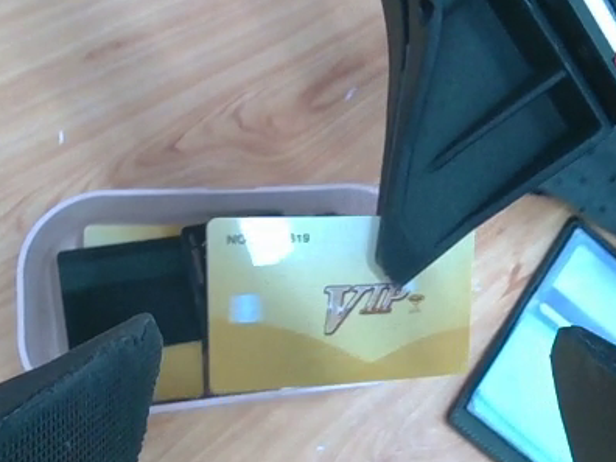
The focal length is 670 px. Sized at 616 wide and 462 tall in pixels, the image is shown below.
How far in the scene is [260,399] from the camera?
343 millimetres

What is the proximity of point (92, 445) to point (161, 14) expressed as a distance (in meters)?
0.33

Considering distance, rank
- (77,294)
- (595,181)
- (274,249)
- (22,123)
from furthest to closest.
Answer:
(595,181)
(22,123)
(77,294)
(274,249)

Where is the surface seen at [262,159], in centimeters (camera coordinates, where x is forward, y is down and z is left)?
(38.4, -4.0, 2.5)

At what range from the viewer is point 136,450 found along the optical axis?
0.448 feet

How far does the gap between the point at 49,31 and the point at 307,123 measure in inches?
5.87

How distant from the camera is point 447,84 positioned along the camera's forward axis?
0.654 ft

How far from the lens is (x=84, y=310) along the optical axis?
320 millimetres

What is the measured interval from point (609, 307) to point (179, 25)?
1.001 ft

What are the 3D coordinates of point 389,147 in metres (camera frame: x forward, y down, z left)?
(0.210, -0.026, -0.026)

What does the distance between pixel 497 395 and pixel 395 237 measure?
0.645 ft

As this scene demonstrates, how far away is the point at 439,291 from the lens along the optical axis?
0.22m

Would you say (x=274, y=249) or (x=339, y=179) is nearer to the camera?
(x=274, y=249)

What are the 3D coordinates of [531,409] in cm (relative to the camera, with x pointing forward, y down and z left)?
(36.4, 10.0, -12.5)

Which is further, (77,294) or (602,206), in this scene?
(602,206)

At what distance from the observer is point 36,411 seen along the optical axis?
0.10m

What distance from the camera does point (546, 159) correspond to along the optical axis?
0.20 metres

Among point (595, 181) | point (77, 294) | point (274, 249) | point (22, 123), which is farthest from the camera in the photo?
point (595, 181)

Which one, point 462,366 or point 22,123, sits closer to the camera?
point 462,366

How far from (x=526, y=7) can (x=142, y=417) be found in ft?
0.48

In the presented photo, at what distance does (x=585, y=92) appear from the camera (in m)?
0.19

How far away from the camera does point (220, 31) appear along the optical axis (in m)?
0.40

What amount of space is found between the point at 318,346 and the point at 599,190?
0.28 metres
